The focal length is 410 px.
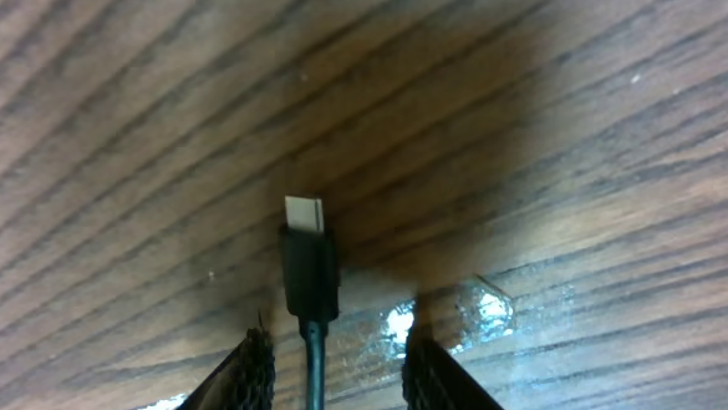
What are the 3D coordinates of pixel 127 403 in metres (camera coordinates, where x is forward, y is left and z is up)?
(0.110, 0.067, -0.056)

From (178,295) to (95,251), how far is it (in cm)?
2.2

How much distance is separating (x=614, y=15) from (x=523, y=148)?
0.026m

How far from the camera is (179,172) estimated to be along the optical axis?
8.4 cm

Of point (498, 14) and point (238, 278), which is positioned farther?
point (238, 278)

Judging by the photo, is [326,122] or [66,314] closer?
[326,122]

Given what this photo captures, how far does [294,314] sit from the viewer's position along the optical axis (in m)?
0.091

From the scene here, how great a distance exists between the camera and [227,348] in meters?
0.100

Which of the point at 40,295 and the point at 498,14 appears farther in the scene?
the point at 40,295

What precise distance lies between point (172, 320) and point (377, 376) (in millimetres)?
53

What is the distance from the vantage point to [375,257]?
8.8 centimetres

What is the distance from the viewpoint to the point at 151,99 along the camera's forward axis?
7.9 cm

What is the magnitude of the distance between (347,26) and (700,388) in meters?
0.110

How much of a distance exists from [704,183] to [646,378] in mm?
47

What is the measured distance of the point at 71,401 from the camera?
4.41 inches

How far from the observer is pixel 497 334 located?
0.093 metres

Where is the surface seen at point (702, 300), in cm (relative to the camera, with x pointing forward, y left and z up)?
(8.6, -7.1, -2.0)

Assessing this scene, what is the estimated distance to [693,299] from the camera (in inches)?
3.37

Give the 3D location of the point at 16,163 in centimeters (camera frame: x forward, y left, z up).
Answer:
(8.7, 7.7, 0.9)

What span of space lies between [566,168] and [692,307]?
1.67 inches

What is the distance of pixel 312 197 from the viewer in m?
0.084
